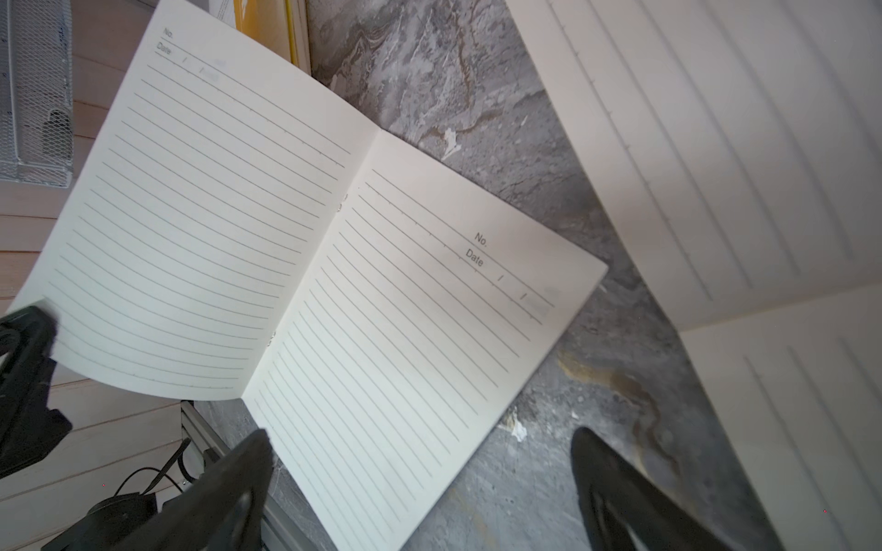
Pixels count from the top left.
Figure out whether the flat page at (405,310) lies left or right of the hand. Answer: Left
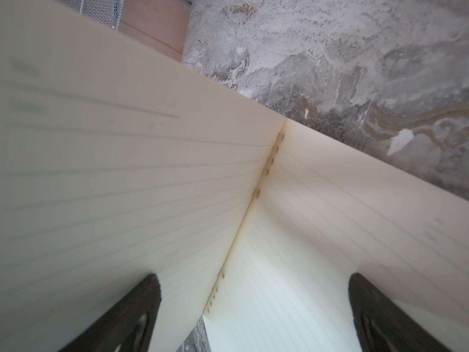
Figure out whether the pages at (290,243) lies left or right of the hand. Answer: Right
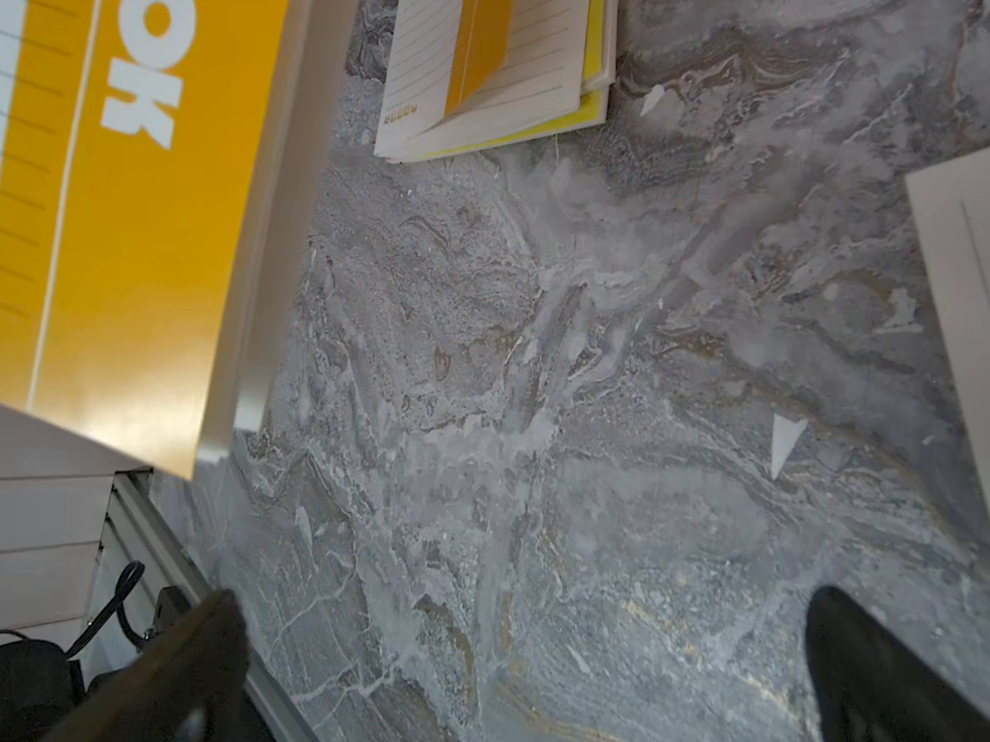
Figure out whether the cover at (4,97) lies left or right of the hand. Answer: Left
